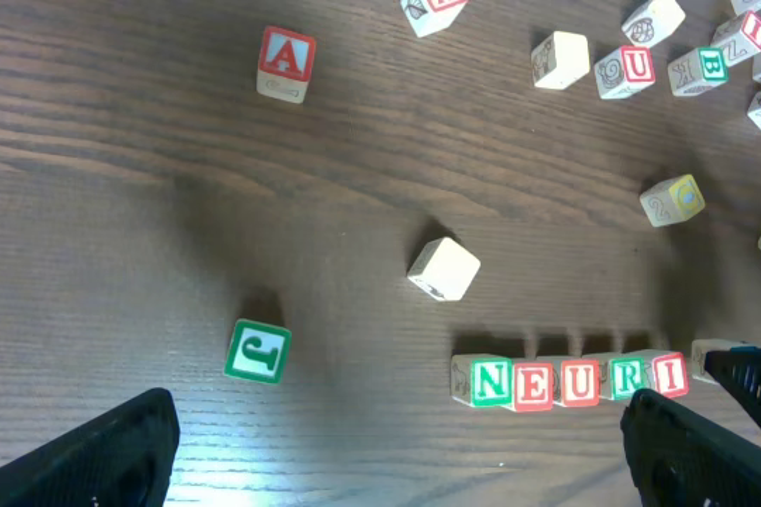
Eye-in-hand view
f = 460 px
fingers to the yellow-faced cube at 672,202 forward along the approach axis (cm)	26.9
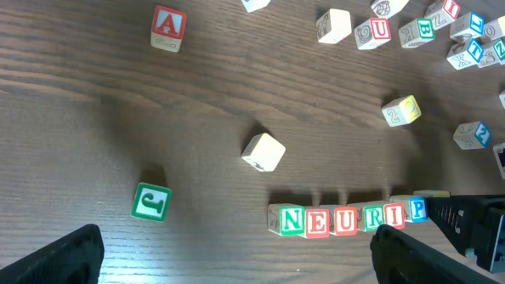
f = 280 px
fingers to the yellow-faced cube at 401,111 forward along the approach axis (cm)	26.8
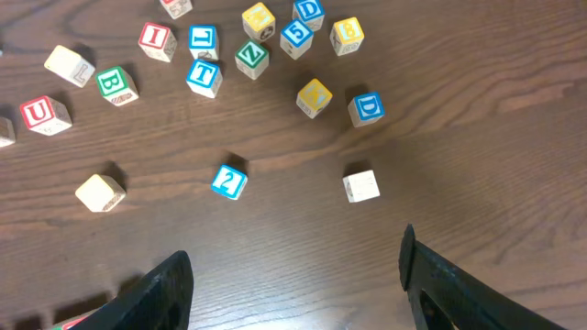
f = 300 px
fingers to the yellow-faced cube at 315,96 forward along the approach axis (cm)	27.5
